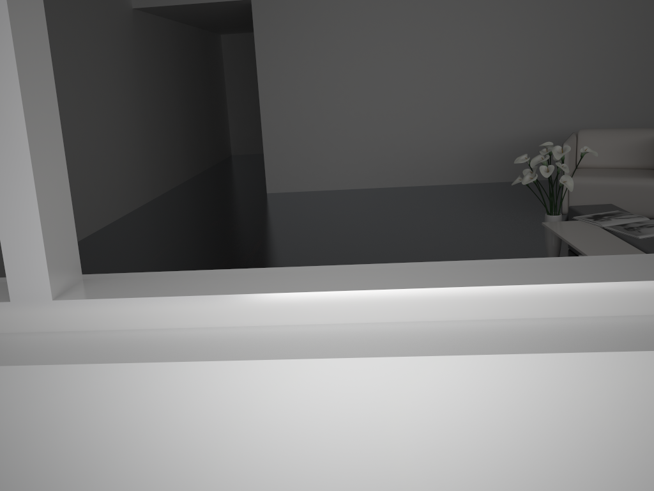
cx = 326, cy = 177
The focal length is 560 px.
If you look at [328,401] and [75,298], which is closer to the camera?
[75,298]

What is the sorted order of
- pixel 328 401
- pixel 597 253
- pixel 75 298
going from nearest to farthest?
pixel 75 298 → pixel 328 401 → pixel 597 253

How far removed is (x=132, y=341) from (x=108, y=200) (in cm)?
512

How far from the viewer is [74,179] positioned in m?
5.08

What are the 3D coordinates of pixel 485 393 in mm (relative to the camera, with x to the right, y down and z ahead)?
(372, 507, 1325)

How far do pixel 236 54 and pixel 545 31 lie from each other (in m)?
5.96

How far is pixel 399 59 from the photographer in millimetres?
6429

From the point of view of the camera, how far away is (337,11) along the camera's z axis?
6385 millimetres

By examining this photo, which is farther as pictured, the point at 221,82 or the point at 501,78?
the point at 221,82

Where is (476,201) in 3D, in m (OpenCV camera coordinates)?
(1.51, 0.24, 5.68)

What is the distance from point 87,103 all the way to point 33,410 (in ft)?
14.6

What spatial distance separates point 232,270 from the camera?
1.30 meters

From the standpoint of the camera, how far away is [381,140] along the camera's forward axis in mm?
6602

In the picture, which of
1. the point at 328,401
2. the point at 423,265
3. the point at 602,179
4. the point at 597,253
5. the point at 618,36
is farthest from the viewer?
the point at 618,36

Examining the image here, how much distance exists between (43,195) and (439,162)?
5886 millimetres

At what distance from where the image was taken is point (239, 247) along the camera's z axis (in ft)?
15.1

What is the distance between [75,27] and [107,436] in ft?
15.4

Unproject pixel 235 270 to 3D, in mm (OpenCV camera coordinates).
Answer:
(-211, 215, 1303)

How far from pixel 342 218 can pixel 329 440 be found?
398 cm

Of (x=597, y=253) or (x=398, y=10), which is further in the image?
(x=398, y=10)

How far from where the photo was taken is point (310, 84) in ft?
21.5

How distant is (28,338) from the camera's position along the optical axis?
1.00 m

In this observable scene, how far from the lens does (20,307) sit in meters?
1.02
